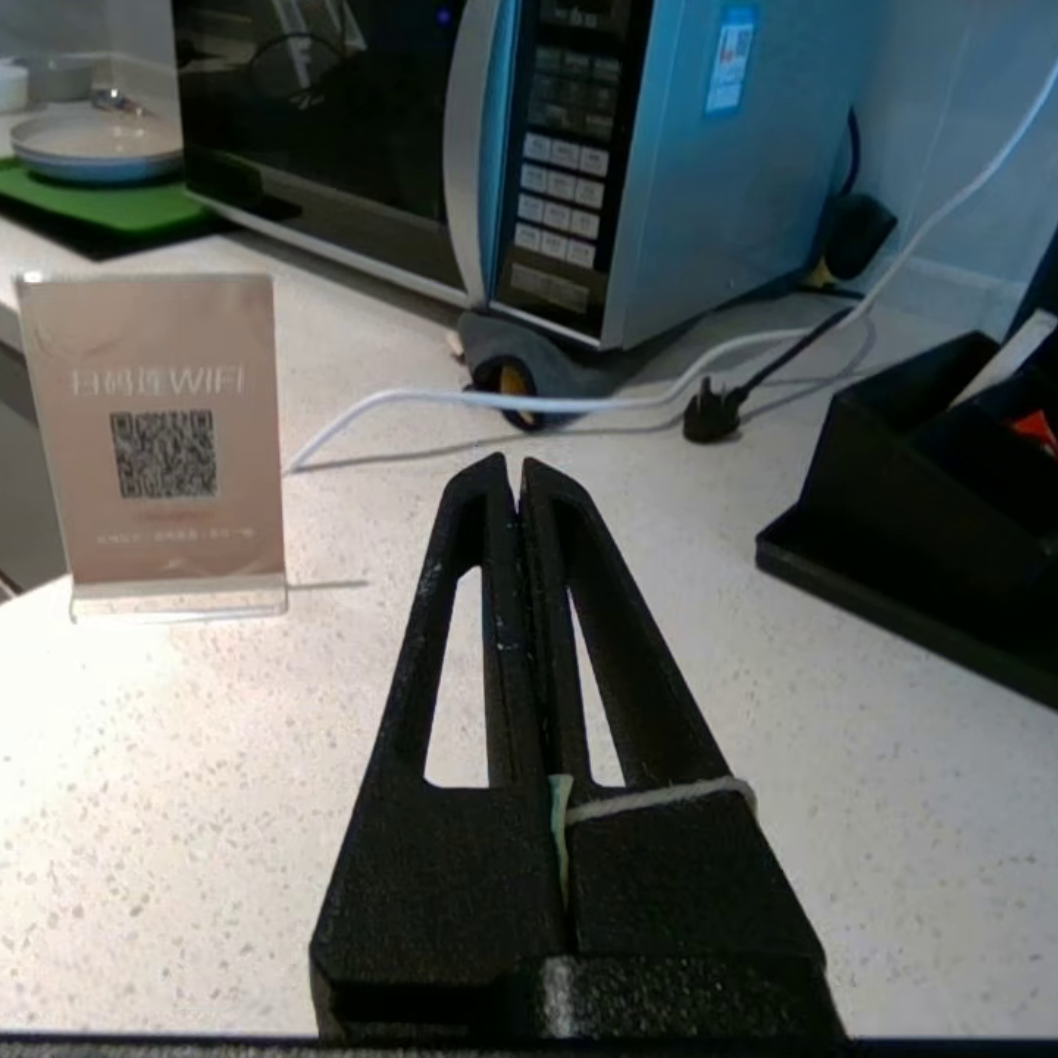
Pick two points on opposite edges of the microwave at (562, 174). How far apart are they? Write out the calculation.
Actual span ≈ 55.8 cm
Edges: (187, 174), (835, 174)
Apparent span = 835 - 187 = 648 px
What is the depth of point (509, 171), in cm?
63.3
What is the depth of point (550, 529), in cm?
11.3
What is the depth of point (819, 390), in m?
0.681
